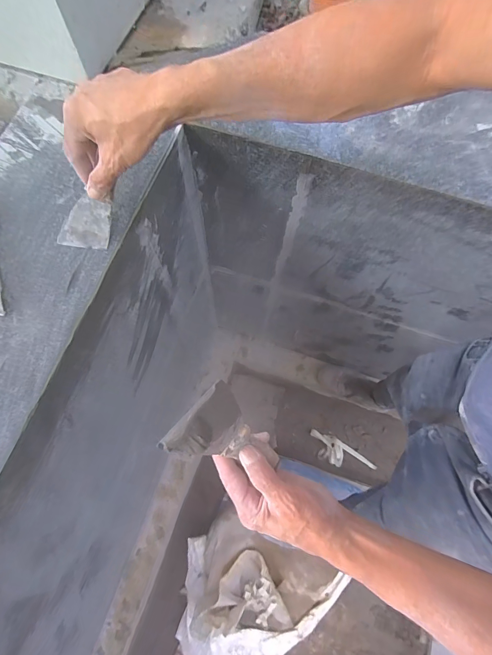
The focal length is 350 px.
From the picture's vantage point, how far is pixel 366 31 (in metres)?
0.27

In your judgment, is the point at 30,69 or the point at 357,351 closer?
the point at 30,69

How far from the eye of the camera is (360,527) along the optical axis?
1.158 feet

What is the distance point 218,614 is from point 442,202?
4.272 feet

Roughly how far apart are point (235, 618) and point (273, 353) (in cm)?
87.5

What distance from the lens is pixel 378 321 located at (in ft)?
2.94

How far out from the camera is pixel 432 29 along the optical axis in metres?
0.26

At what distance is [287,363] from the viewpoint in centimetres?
144.6

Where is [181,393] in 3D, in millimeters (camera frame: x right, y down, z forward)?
(-228, 235, 1244)

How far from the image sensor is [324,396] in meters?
1.56

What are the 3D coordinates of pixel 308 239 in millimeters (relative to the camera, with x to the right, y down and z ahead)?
(120, -169, 669)

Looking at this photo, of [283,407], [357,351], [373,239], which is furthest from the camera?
[283,407]

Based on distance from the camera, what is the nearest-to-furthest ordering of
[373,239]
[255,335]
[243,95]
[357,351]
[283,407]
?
[243,95]
[373,239]
[357,351]
[255,335]
[283,407]

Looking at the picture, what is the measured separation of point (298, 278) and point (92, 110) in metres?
0.58

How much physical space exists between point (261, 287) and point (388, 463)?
3.603ft

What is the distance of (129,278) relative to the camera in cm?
49.0

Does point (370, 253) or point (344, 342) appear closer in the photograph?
point (370, 253)

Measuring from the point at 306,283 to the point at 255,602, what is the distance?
3.403 feet

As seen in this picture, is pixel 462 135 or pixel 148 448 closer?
pixel 462 135

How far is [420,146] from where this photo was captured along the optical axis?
0.50 meters

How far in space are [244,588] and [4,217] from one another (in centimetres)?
126.6

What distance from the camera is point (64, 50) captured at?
505 millimetres

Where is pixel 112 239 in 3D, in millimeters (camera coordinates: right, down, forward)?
(-166, -109, 434)
